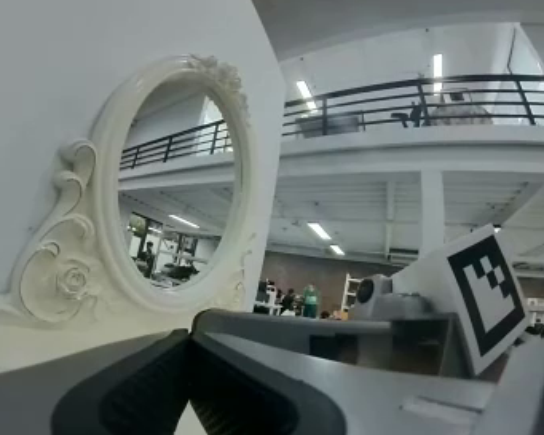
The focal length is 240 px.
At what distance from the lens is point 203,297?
1.954ft

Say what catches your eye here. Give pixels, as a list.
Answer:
- mirror (179, 188)

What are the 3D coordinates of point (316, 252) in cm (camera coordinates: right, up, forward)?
(125.9, -96.9, 697.6)

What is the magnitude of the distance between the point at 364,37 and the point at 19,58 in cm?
550.7

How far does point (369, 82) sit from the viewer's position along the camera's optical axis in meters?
4.665

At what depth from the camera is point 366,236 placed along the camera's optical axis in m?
5.800

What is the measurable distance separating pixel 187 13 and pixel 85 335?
89.9 centimetres

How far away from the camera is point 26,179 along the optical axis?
0.808ft

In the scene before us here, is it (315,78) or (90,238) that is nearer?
(90,238)

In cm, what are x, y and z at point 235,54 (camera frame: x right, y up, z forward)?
(-10.2, 61.7, 81.7)

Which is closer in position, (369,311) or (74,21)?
(369,311)

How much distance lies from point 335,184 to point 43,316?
3.587m

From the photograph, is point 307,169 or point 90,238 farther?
point 307,169

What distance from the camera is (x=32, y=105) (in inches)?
9.57

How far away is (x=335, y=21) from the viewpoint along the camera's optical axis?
156.56 inches

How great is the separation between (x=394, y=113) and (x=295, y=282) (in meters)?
4.983

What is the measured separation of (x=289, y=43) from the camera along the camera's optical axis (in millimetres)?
4472

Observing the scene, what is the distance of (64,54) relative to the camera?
11.01 inches
